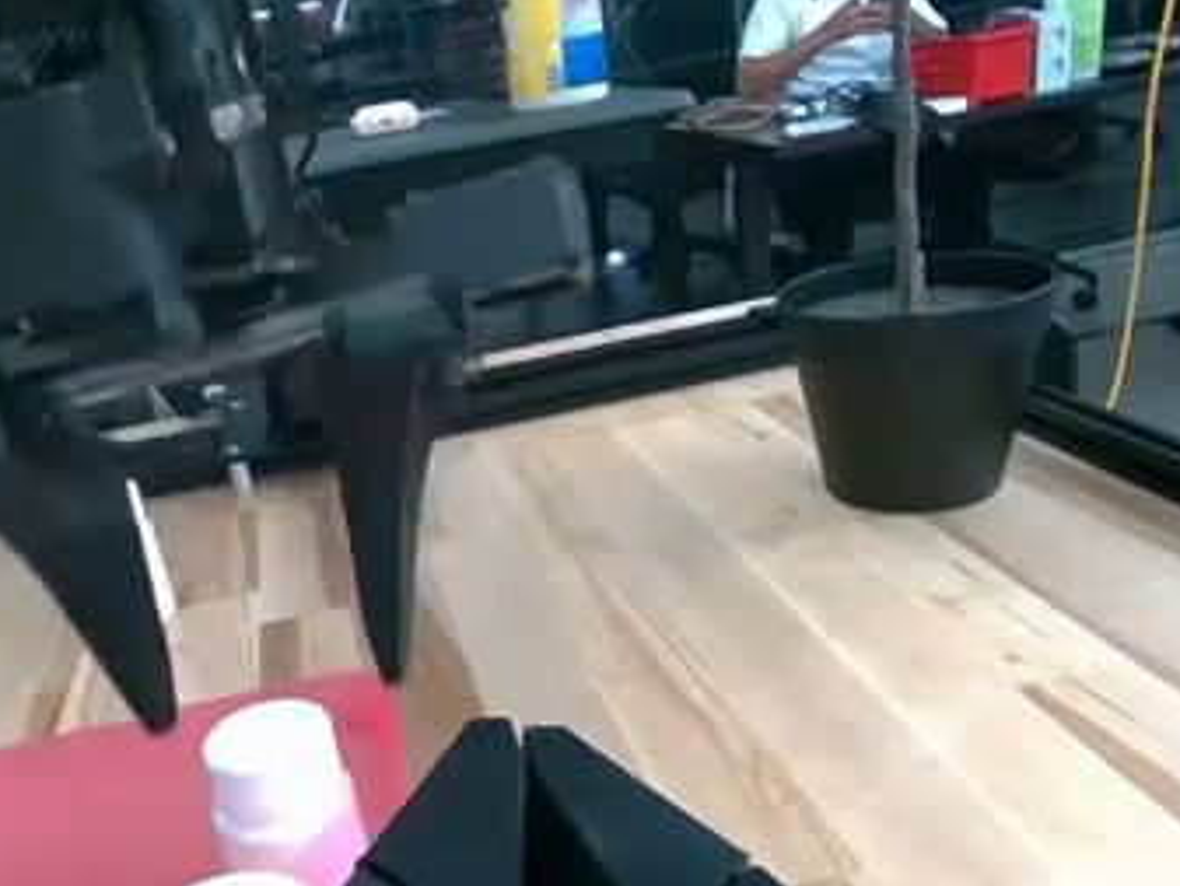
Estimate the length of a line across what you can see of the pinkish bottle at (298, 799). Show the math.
True size ≈ 4.0 cm
Opposite edges: (213, 821), (352, 786)
Apparent size = √((352 - 213)² + (821 - 786)²) = 143 px
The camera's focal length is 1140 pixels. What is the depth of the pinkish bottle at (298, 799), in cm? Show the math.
Distance = focal length × true size / apparent size = 1140 × 4.0 / 143 = 31.9 cm
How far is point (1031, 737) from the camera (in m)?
0.372
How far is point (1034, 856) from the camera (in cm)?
32.3
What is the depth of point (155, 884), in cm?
35.8
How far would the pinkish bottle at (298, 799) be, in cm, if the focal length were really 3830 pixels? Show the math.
Distance = focal length × true size / apparent size = 3830 × 4.0 / 143 = 107.1 cm
